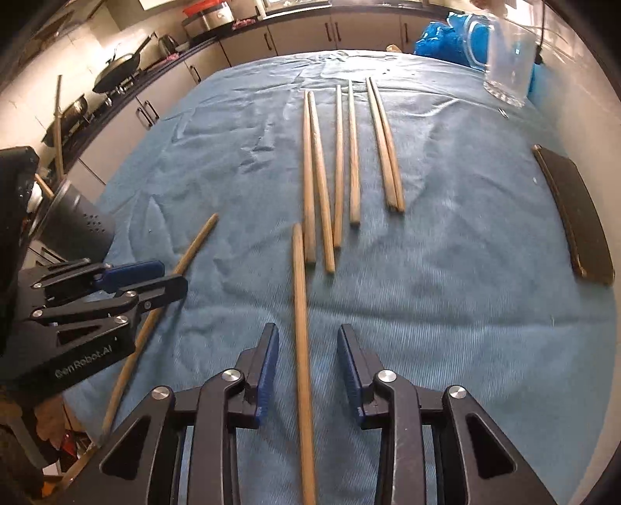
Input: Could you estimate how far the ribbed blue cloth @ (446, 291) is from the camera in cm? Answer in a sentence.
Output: From the look of it, the ribbed blue cloth @ (446, 291) is 12.4 centimeters from the camera.
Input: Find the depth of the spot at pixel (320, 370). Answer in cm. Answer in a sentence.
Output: In camera coordinates, the spot at pixel (320, 370) has a depth of 12.1 centimeters.
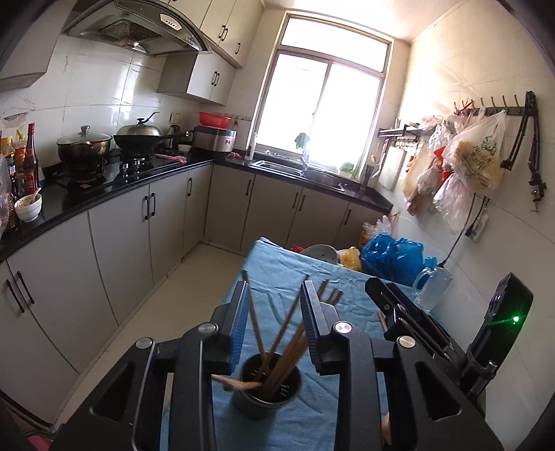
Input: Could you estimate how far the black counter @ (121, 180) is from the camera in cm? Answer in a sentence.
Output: From the look of it, the black counter @ (121, 180) is 75.2 centimeters from the camera.
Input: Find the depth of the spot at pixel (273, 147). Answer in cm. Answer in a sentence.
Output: In camera coordinates, the spot at pixel (273, 147) has a depth of 207.5 centimeters.
